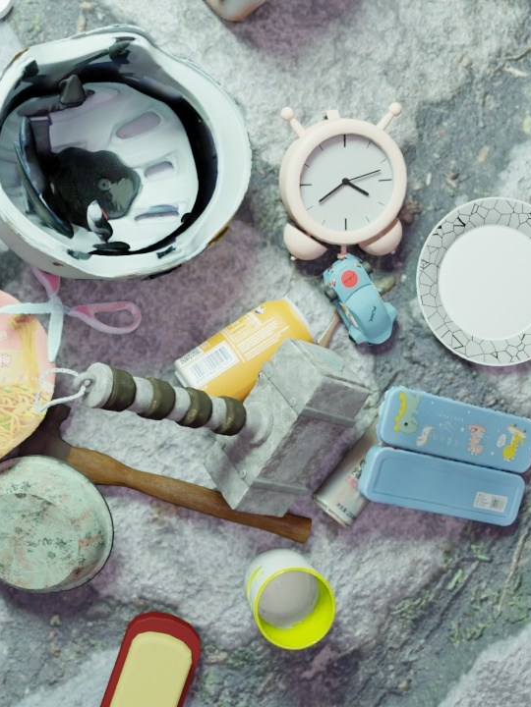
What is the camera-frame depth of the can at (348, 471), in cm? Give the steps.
Edges: (377, 419), (313, 501)
True size across the view ≈ 11.3 cm
Apparent size = √((377 − 313)² + (501 − 419)²) = 104 px
Focal length ≈ 900 px
Distance = focal length × true size ÷ apparent size = 900 × 11.3 ÷ 104 = 97.8 cm
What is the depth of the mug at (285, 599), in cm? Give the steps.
Edges: (289, 549), (289, 650)
True size across the view ≈ 10.6 cm
Apparent size = 650 − 549 = 101 px
Distance = focal length × true size ÷ apparent size = 900 × 10.6 ÷ 101 = 94.5 cm
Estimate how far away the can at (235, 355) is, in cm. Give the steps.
Edges: (183, 386), (298, 309)
True size across the view ≈ 14.6 cm
Apparent size = √((298 − 183)² + (386 − 309)²) = 138 px
Distance = focal length × true size ÷ apparent size = 900 × 14.6 ÷ 138 = 95.2 cm
